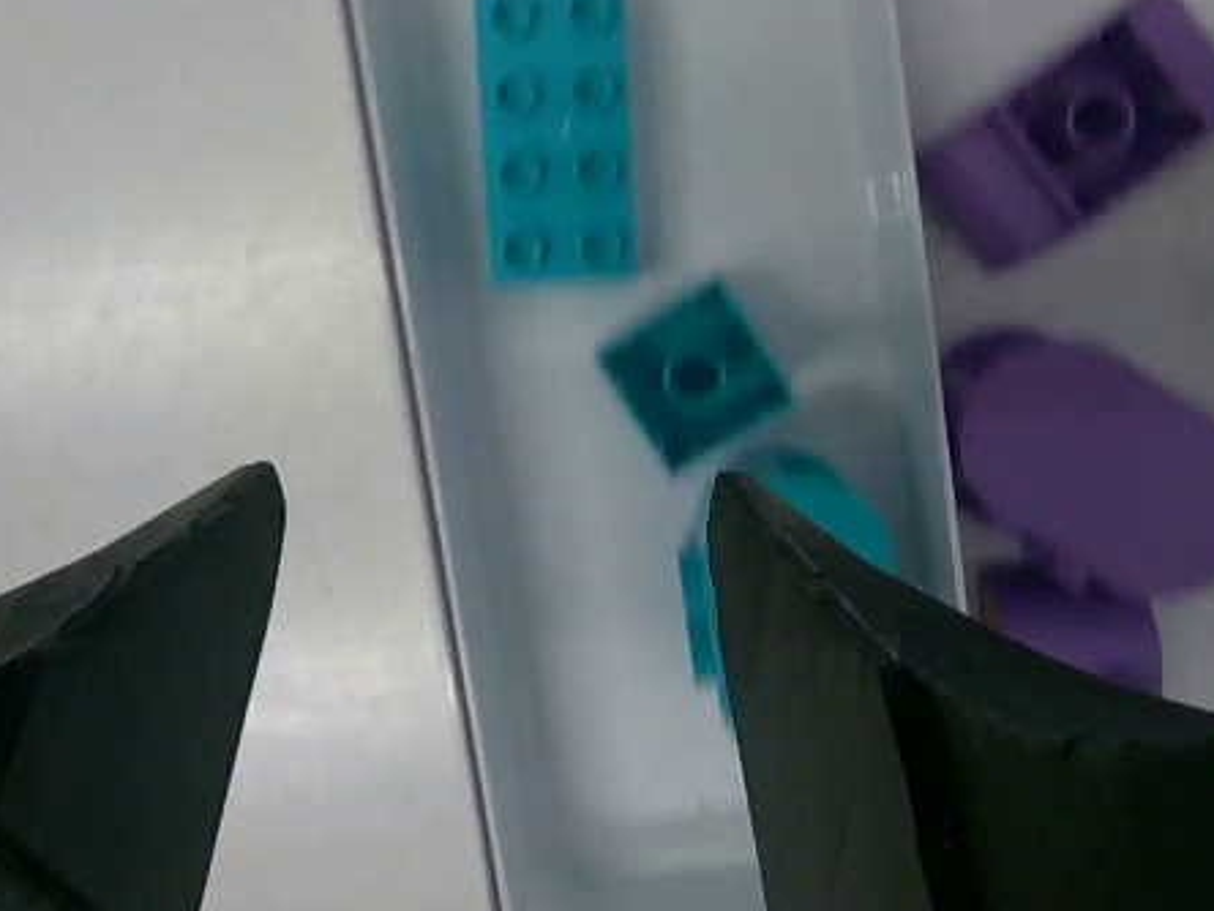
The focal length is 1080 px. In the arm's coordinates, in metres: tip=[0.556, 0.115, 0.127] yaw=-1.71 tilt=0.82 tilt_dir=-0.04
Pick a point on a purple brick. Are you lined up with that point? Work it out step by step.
Purple brick: at (1092, 124)
Going straight down, the gripper lands at: (560, 415)
Gap right in the picture ~ 0.109 m
Gap up in the picture ~ 0.063 m
Picture right, in the arm's axes = (cos(yaw), sin(yaw)) = (cos(-1.71), sin(-1.71)) = (-0.139, -0.990)
Picture up, in the arm's axes = (-sin(yaw), cos(yaw)) = (0.990, -0.139)
Move = gap right * picture right + gap up * picture up = 0.109 * (-0.139, -0.990) + 0.063 * (0.990, -0.139) = (0.047, -0.117) m
New position = tip + move = (0.556, 0.115) + (0.047, -0.117) = (0.603, -0.002) m
Distance to move = sqrt(0.047**2 + (-0.117)**2) = 0.126 m
Lined up (within 0.02 m)? 0.126 >= 0.02, so no
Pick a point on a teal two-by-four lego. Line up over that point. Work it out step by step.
Teal two-by-four lego: at (552, 39)
Going straight down, the gripper lands at: (560, 415)
Gap right in the picture ~ 0.001 m
Gap up in the picture ~ 0.080 m
Picture right, in the arm's axes = (cos(yaw), sin(yaw)) = (cos(-1.71), sin(-1.71)) = (-0.139, -0.990)
Picture up, in the arm's axes = (-sin(yaw), cos(yaw)) = (0.990, -0.139)
Move = gap right * picture right + gap up * picture up = 0.001 * (-0.139, -0.990) + 0.080 * (0.990, -0.139) = (0.079, -0.012) m
New position = tip + move = (0.556, 0.115) + (0.079, -0.012) = (0.635, 0.103) m
Distance to move = sqrt(0.079**2 + (-0.012)**2) = 0.080 m
Lined up before the move (within 0.02 m)? 0.080 >= 0.02, so no
